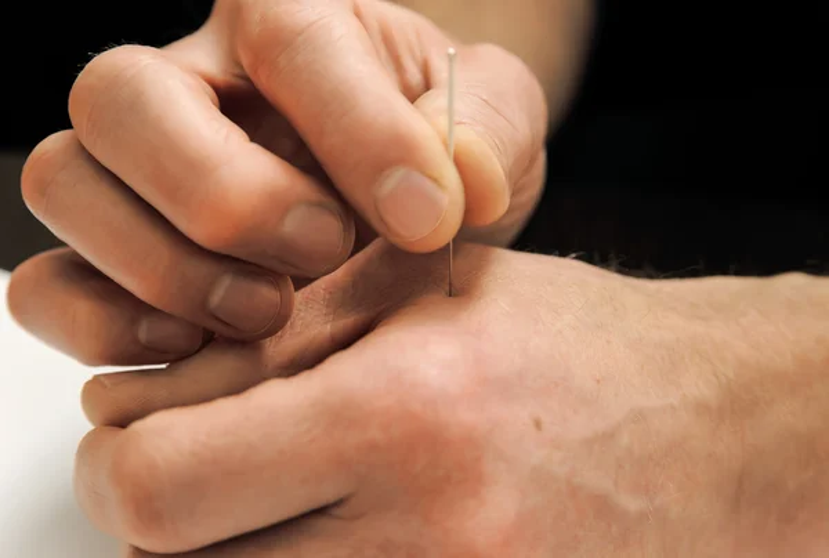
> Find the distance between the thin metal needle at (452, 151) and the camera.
22.4 cm, roughly.
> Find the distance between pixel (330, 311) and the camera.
24.1 cm, roughly.
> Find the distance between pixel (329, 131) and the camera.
22.1 cm, roughly.
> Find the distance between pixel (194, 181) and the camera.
21.8 cm, roughly.
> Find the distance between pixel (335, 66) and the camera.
22.3 cm, roughly.
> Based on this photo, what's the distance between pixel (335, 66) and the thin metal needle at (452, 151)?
I get 2.8 cm.
